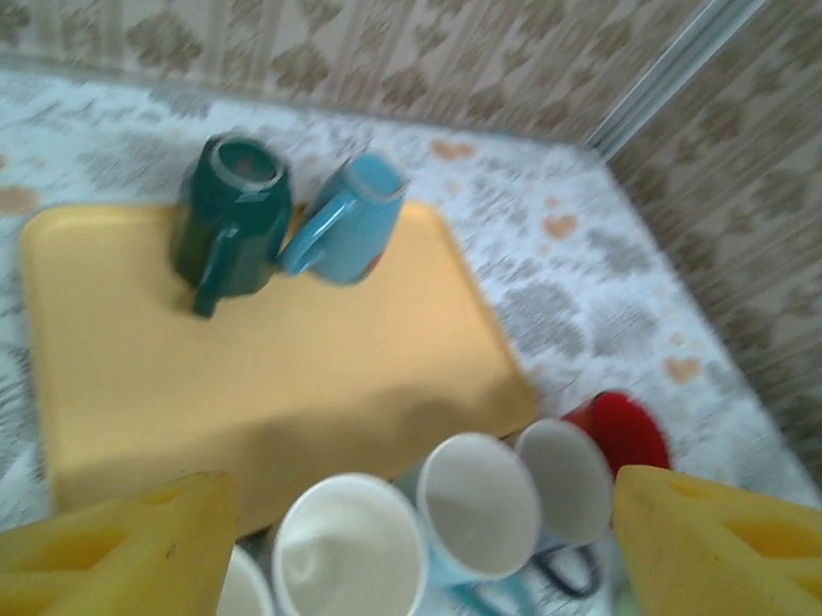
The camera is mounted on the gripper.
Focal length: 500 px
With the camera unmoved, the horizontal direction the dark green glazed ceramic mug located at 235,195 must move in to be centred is right.
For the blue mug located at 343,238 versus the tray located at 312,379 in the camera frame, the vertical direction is up.
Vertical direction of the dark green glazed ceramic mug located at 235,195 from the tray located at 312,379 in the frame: up
